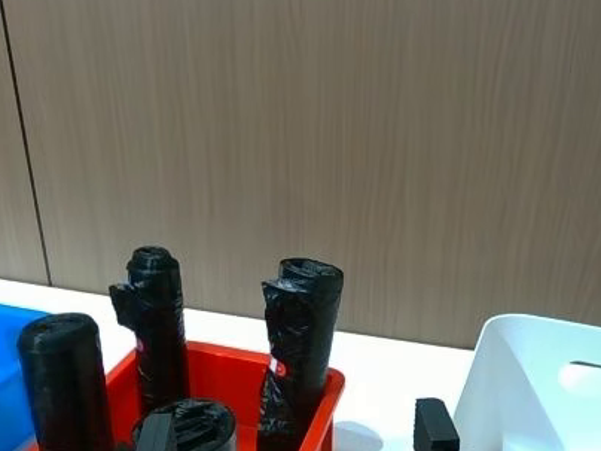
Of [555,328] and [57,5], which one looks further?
[57,5]

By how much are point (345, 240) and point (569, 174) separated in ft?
0.718

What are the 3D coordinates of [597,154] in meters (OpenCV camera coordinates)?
(0.258, -0.062, 0.518)

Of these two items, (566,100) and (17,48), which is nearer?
(566,100)

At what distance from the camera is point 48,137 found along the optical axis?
67.2 centimetres

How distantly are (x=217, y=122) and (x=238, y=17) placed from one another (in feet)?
0.349

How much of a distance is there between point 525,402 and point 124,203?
467 millimetres

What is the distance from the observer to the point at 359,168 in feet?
1.916

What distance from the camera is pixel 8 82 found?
658 millimetres

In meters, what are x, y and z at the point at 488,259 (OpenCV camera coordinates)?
(0.184, 0.034, 0.580)

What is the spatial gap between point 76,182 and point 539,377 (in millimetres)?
530

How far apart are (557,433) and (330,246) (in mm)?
274

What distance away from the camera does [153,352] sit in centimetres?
44.4

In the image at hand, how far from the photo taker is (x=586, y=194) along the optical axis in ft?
1.748

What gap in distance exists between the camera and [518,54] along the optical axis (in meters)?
0.509

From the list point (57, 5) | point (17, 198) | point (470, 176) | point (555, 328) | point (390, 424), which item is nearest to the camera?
point (555, 328)

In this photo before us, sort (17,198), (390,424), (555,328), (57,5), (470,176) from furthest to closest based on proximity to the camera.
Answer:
1. (17,198)
2. (57,5)
3. (470,176)
4. (390,424)
5. (555,328)

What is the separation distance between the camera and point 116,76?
24.54 inches

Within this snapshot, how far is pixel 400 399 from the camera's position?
21.17 inches

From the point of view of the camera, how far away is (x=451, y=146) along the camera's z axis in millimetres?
552

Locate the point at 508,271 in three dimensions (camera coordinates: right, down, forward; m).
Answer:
(0.203, 0.045, 0.579)

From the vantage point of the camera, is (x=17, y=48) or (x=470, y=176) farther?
(x=17, y=48)

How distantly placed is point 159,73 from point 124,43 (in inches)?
1.93
